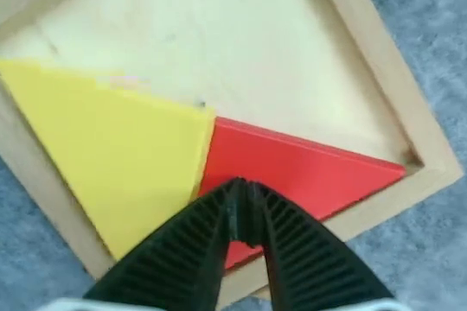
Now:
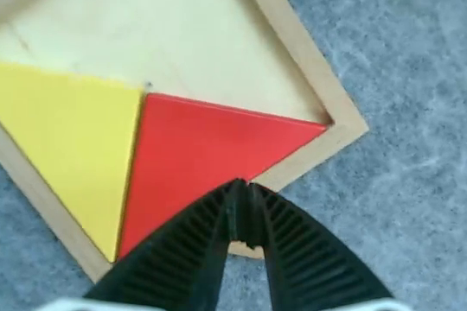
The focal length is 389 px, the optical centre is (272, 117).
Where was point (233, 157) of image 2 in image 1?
[296, 200]
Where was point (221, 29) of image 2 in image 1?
[290, 43]
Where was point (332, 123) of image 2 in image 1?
[421, 165]
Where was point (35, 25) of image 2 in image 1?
[65, 27]
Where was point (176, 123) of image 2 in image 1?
[231, 157]
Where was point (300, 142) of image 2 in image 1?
[378, 186]
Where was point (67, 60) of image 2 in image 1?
[102, 71]
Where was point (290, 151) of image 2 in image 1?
[365, 196]
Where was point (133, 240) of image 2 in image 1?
hidden
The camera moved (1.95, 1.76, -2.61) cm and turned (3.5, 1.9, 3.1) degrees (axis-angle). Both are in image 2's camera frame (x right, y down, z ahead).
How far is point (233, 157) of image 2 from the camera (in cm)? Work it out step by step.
Same point in image 1: (296, 200)
Lens distortion: small
With the camera's turn undone = (296, 200) rotated by (-3.5, -1.9, -3.1) degrees = (288, 224)
Shift in y = 224 - 157 = 67 px
Pixels from centre = 224 - 117 = 107 px
Depth = (focal length * move down - pixels from centre * move ahead) / shift = (389 * 1.76 - 107 * (-2.61)) / 67 = (684.64 - (-279.27)) / 67 = 963.91 / 67 = 14.4 cm
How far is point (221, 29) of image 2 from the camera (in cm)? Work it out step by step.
Same point in image 1: (290, 43)
Lens distortion: small
With the camera's turn undone = (290, 43) rotated by (-3.5, -1.9, -3.1) degrees = (274, 67)
Shift in x = 274 - 221 = 53 px
Pixels from centre = 274 - 272 = 2 px
Depth = (focal length * move right - pixels from centre * move ahead) / shift = (389 * 1.95 - 2 * (-2.61)) / 53 = (758.55 - (-5.22)) / 53 = 763.77 / 53 = 14.4 cm
